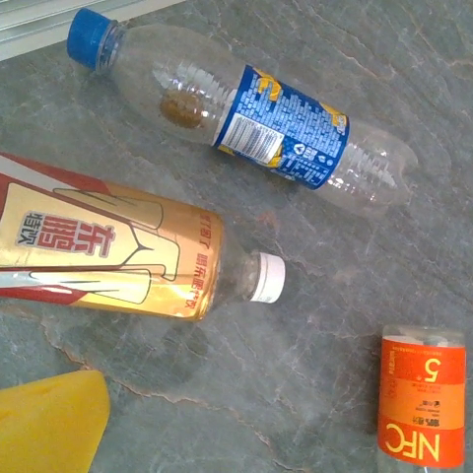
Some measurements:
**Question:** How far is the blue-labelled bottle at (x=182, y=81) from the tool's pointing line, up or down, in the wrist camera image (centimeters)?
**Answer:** 5.6 cm up

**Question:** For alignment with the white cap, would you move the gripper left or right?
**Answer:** left

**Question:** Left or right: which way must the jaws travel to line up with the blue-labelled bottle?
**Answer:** left

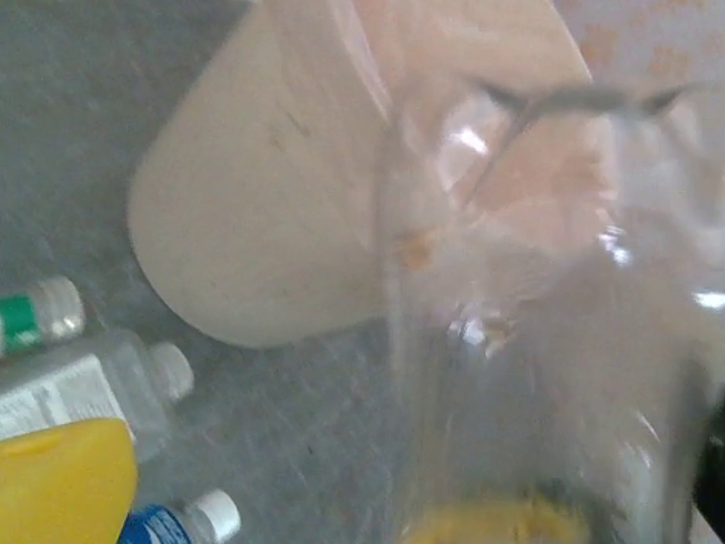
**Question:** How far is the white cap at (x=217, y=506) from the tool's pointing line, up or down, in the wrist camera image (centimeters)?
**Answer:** 28.2 cm down

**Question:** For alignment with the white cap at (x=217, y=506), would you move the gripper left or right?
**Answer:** left

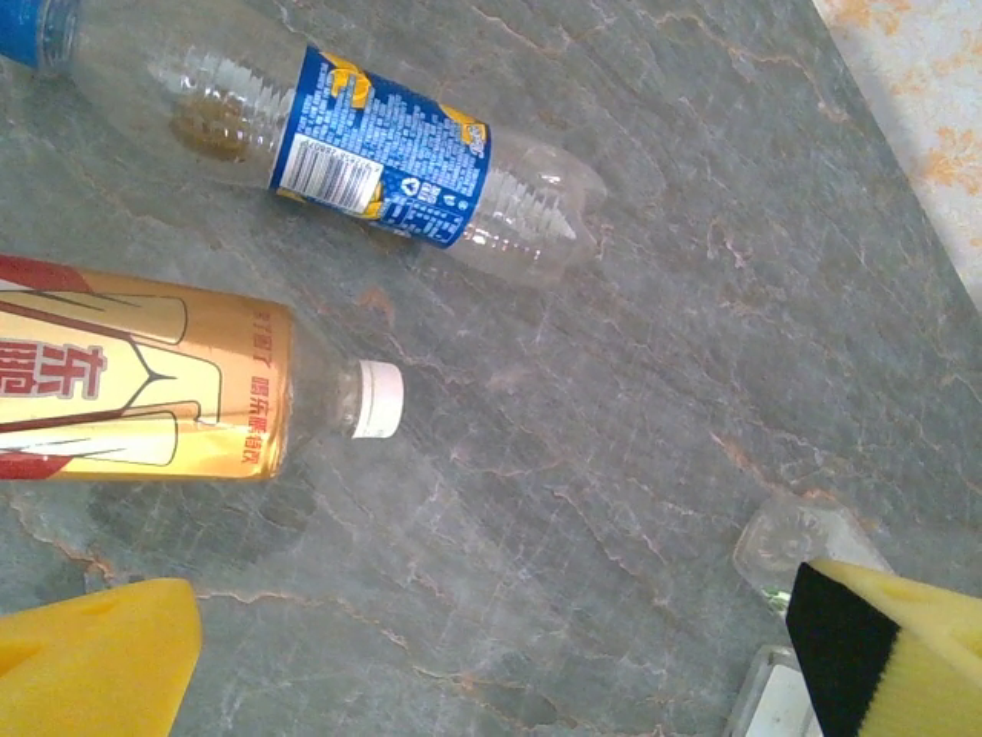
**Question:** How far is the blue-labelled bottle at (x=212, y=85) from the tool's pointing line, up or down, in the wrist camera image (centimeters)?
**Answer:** 7.0 cm up

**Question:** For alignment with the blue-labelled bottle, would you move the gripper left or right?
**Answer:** left

